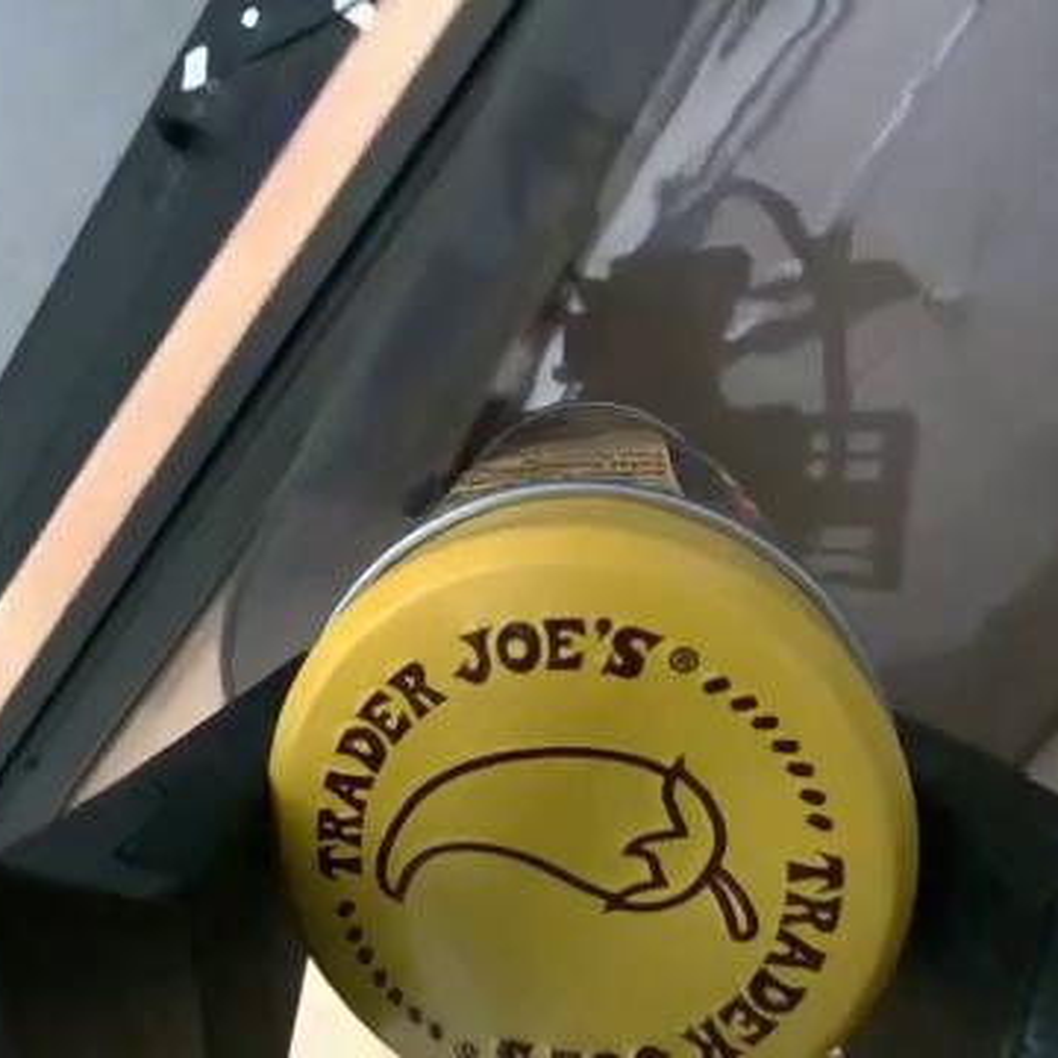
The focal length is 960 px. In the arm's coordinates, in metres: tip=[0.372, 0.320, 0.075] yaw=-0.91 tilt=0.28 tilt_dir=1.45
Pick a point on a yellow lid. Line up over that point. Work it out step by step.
Yellow lid: at (589, 809)
Spot straight below the gripper: (522, 705)
Offset right in the picture ≈ 0.009 m
Offset up in the picture ≈ 0.005 m, ignoring height (the point only appears below the landing spot because of the viewpoint)
Picture right, in the arm's axes = (cos(yaw), sin(yaw)) = (cos(-0.91), sin(-0.91)) = (0.614, -0.790)
Picture up, in the arm's axes = (-sin(yaw), cos(yaw)) = (0.790, 0.614)
Move = offset right · picture right + offset up · picture up = 0.009 · (0.614, -0.790) + 0.005 · (0.790, 0.614) = (0.009, -0.004) m
New position = tip + move = (0.372, 0.320) + (0.009, -0.004) = (0.381, 0.316) m
Distance to move = √(0.009² + (-0.004)²) = 0.010 m
Lined up before moving (within 0.02 m)? 0.010 < 0.02, so yes
